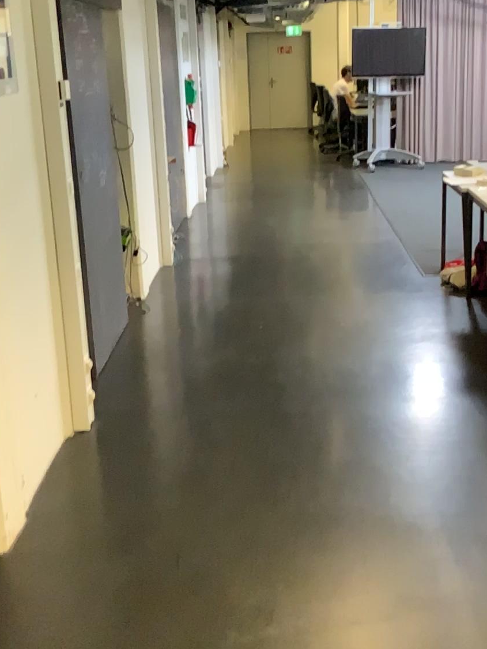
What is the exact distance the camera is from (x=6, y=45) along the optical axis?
334cm

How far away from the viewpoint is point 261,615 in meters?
2.74

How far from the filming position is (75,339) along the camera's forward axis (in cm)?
432

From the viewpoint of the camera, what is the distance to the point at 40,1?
12.2 feet

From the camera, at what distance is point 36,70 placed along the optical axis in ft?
12.2

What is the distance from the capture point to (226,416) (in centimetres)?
427

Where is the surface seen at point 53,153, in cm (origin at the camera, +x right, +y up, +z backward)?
(-80, 72, -387)

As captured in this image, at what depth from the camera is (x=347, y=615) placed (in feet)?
8.90

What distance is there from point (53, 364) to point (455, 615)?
6.72 ft

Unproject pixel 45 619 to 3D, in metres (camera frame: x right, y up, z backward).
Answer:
(-0.58, -0.87, -2.78)

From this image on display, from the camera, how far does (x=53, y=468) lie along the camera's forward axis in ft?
12.5

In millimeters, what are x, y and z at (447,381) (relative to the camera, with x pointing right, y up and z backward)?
(1009, -285, -4517)

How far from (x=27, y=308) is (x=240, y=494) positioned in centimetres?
108

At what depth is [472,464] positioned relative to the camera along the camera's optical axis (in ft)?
11.9
